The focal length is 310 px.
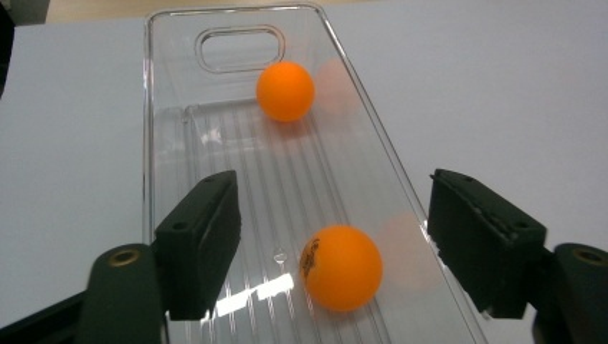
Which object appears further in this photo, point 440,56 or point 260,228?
point 440,56

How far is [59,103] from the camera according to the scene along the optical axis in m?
0.220

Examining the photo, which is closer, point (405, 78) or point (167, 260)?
point (167, 260)

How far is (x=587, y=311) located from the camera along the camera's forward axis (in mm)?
50

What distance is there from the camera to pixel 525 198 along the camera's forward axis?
0.215 metres

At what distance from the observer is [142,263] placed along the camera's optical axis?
0.207 feet

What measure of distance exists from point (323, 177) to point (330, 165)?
1.1 cm

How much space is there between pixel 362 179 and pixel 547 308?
15.1 cm

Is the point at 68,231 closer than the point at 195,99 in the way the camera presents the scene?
Yes

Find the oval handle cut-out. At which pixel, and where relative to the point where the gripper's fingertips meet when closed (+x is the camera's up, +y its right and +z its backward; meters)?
(241, 48), offset (0.114, -0.063, -0.153)

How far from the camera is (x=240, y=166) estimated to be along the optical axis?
206 mm

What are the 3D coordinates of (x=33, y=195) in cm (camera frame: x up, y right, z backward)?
(-1.4, -16.2, -18.5)

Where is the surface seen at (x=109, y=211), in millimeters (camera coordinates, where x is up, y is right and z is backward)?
(-23, -116, -184)

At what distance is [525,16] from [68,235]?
0.459 m

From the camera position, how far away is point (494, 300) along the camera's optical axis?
71 millimetres

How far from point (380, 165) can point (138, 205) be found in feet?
0.523

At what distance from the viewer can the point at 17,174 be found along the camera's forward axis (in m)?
0.191

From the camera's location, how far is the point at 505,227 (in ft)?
0.224
